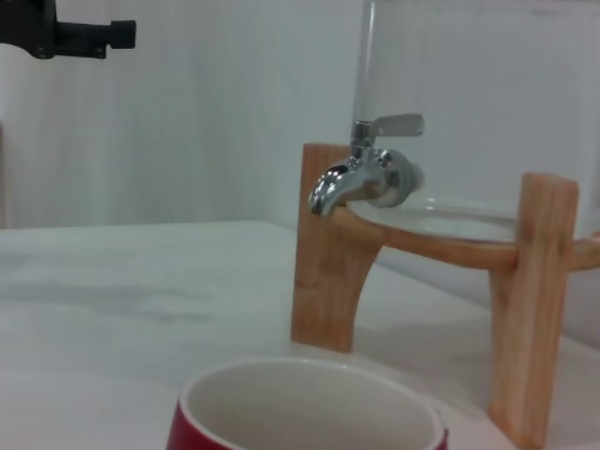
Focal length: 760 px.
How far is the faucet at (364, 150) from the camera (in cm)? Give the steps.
Real span ≈ 4.8 cm
Edge pixels: (361, 120), (371, 203)
Span in pixels = √((371 - 361)² + (203 - 120)²) = 84 px
Distance = focal length × real span / span in pixels = 760 × 4.8 / 84 = 43.4 cm
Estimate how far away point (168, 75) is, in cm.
122.7
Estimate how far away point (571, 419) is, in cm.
45.2
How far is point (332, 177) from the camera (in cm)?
42.0
